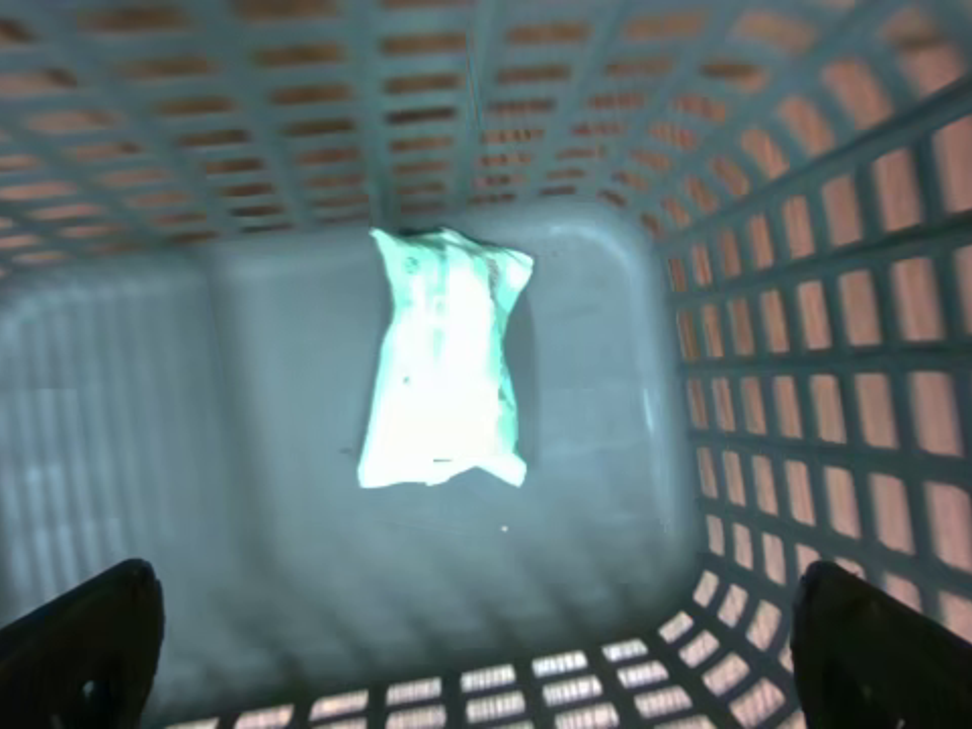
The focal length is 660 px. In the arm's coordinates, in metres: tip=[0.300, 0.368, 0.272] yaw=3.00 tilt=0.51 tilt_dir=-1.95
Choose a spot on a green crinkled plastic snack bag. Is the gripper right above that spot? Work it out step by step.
Green crinkled plastic snack bag: at (446, 418)
Going straight down, the gripper lands at: (406, 452)
Offset right in the picture ≈ 0.019 m
Offset up in the picture ≈ 0.017 m
Picture right, in the arm's axes = (cos(yaw), sin(yaw)) = (cos(3.00), sin(3.00)) = (-0.990, 0.141)
Picture up, in the arm's axes = (-sin(yaw), cos(yaw)) = (-0.141, -0.990)
Move = offset right · picture right + offset up · picture up = 0.019 · (-0.990, 0.141) + 0.017 · (-0.141, -0.990) = (-0.021, -0.014) m
Goal = tip + move = (0.300, 0.368) + (-0.021, -0.014) = (0.279, 0.354) m
Length of the move = √((-0.021)² + (-0.014)²) = 0.025 m
Lined up (within 0.02 m)? 0.025 ≥ 0.02, so no
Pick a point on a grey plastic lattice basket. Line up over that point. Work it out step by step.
Grey plastic lattice basket: at (792, 179)
Going straight down, the gripper lands at: (406, 452)
Offset right in the picture ≈ 0.139 m
Offset up in the picture ≈ 0.110 m
Picture right, in the arm's axes = (cos(yaw), sin(yaw)) = (cos(3.00), sin(3.00)) = (-0.990, 0.141)
Picture up, in the arm's axes = (-sin(yaw), cos(yaw)) = (-0.141, -0.990)
Move = offset right · picture right + offset up · picture up = 0.139 · (-0.990, 0.141) + 0.110 · (-0.141, -0.990) = (-0.153, -0.089) m
Goal = tip + move = (0.300, 0.368) + (-0.153, -0.089) = (0.147, 0.279) m
Length of the move = √((-0.153)² + (-0.089)²) = 0.177 m
Lined up before the move (within 0.02 m)? 0.177 ≥ 0.02, so no
